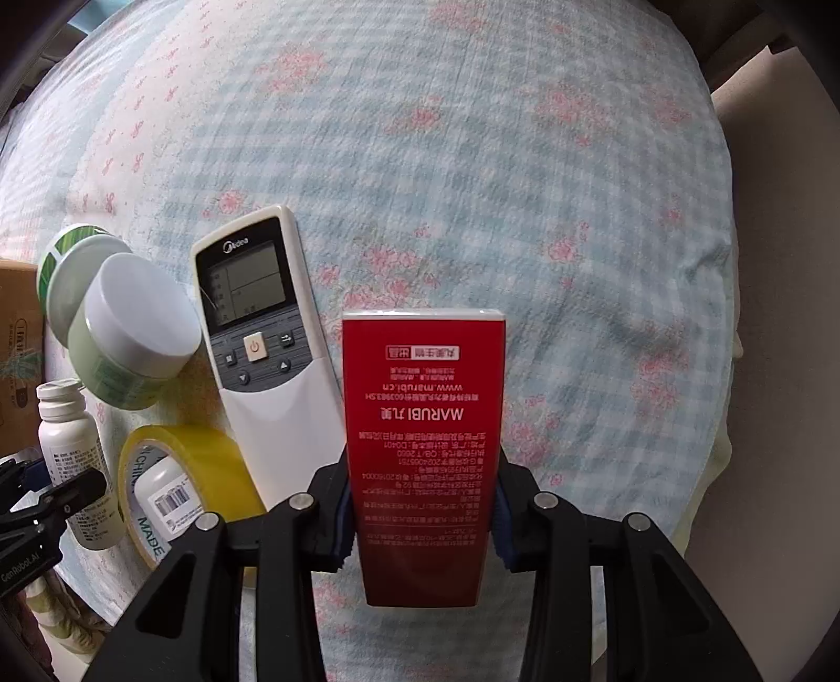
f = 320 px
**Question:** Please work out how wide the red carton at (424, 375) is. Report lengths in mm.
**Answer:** 39 mm

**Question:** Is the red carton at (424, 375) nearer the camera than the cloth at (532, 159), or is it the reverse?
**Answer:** That's the red carton.

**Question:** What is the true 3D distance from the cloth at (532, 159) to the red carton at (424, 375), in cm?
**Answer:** About 17.9 cm, straight-line.

